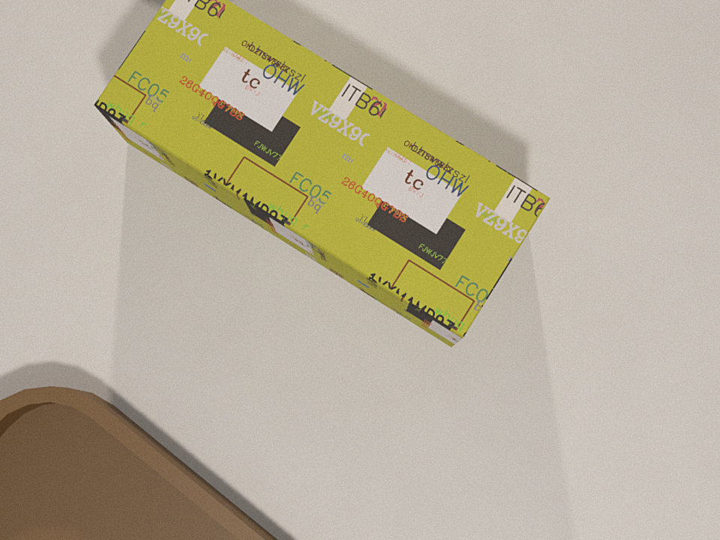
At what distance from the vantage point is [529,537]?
21.01 inches

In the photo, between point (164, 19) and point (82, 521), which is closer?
point (164, 19)

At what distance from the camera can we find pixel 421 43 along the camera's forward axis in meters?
0.57

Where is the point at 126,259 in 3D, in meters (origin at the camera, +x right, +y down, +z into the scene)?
(-0.119, -0.005, 0.553)

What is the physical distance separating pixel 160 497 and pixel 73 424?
0.06 metres

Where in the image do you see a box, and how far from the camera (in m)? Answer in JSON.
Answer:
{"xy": [322, 162], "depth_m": 0.487}

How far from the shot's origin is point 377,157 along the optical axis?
0.49 metres

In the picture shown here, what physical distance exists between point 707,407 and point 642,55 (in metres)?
0.18

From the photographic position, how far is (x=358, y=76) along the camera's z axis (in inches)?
22.25

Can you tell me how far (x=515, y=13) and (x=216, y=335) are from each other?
228 mm

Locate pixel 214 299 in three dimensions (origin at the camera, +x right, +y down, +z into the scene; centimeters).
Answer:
(-7.3, 1.5, 55.0)

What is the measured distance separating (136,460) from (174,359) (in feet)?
0.17

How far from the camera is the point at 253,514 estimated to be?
21.10 inches

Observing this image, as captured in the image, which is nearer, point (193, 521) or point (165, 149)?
point (165, 149)

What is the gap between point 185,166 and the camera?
500 millimetres

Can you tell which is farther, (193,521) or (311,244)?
(193,521)

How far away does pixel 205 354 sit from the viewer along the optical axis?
21.52 inches

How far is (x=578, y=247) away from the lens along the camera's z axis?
1.813ft
